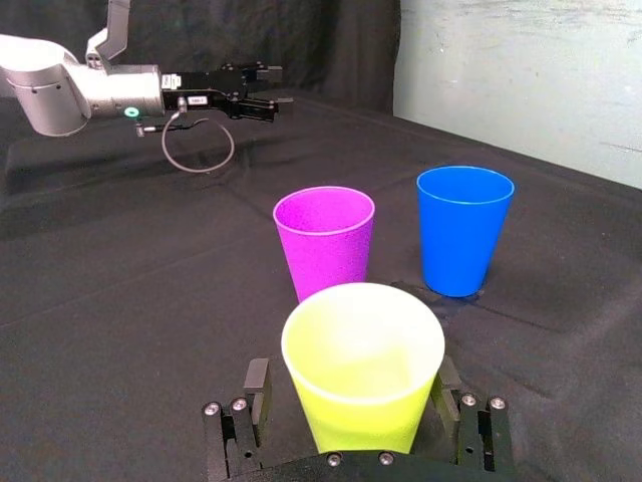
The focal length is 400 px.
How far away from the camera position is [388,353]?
7.15 inches

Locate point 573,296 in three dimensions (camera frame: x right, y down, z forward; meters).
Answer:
(0.182, 0.036, 0.288)

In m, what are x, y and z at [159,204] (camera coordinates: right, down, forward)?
(-0.191, -0.050, 0.455)

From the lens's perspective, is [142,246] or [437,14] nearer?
[142,246]

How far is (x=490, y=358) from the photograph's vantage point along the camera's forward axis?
0.245 meters

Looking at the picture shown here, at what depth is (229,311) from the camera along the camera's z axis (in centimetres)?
29.5

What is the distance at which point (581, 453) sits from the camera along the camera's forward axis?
0.194 m

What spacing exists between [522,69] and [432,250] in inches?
25.85

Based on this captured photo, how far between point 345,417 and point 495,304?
0.180 metres

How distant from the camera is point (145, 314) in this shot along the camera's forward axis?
0.977 feet

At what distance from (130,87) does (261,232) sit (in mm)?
222

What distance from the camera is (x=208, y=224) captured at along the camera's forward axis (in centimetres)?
41.0

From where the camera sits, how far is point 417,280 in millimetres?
314

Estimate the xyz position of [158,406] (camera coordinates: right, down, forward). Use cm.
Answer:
(-9.7, 9.3, 23.0)

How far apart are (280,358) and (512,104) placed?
76.2 centimetres

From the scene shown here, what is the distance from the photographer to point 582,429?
0.668 ft

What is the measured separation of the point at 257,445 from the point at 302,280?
4.88 inches

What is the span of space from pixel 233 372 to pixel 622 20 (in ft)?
2.455

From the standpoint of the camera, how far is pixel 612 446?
196mm

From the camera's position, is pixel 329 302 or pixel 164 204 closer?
pixel 329 302

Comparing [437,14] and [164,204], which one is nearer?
[164,204]

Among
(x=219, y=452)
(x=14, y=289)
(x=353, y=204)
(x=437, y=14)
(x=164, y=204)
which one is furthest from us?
(x=437, y=14)

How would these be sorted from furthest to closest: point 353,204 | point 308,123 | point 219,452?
point 308,123 → point 353,204 → point 219,452
